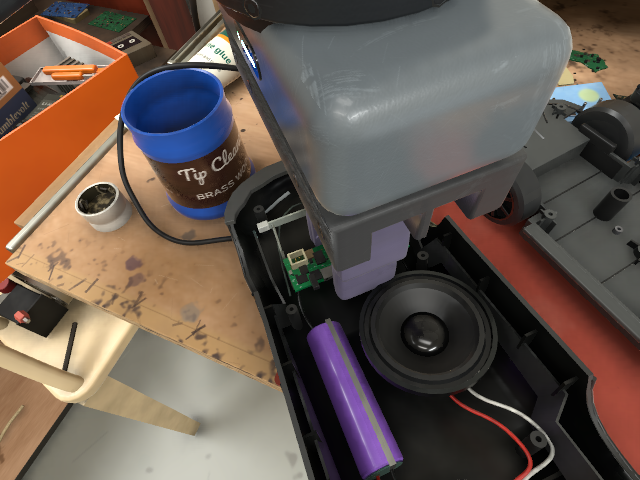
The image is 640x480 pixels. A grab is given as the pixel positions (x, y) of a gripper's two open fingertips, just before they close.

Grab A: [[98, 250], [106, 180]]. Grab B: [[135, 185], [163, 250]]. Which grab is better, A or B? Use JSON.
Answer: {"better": "A", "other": "slips"}

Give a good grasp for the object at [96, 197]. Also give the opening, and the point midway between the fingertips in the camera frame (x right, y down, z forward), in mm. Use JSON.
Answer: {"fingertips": [[91, 254], [113, 175]], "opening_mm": 65, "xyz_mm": [-144, -18, 257]}

